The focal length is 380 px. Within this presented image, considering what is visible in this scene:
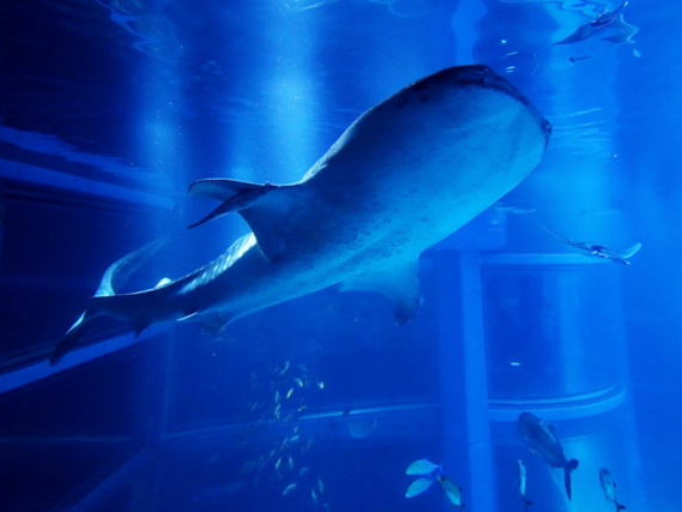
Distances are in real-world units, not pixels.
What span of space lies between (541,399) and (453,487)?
6098 millimetres

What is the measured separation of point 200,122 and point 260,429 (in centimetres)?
844

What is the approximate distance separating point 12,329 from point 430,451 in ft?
32.4

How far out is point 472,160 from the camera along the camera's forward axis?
6.66 feet

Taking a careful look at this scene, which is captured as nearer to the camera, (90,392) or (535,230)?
(90,392)

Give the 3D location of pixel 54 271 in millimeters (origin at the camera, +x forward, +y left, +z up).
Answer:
(7497, 5523, -301)

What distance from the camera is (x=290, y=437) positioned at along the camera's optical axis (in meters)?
10.6

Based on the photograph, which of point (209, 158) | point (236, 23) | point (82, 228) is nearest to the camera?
point (236, 23)

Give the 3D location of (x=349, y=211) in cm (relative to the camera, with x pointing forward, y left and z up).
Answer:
(251, -6, 29)

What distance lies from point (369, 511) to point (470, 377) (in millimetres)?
4343

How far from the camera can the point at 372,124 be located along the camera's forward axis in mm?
1867

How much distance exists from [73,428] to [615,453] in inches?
650

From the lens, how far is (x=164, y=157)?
42.3 ft

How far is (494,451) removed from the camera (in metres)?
10.5

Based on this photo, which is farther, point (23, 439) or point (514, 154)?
point (23, 439)

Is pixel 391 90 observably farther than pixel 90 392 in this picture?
Yes

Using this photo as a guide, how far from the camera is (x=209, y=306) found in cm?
395

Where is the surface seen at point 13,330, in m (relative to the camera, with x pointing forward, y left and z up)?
(6.14, 5.15, -1.17)

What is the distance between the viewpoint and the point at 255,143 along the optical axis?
40.1 feet

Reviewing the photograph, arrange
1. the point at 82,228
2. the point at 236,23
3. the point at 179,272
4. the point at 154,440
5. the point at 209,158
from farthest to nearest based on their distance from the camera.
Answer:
the point at 179,272
the point at 209,158
the point at 154,440
the point at 82,228
the point at 236,23

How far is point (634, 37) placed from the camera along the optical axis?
24.1ft

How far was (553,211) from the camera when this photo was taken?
1924 centimetres

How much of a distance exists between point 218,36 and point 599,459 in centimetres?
1661
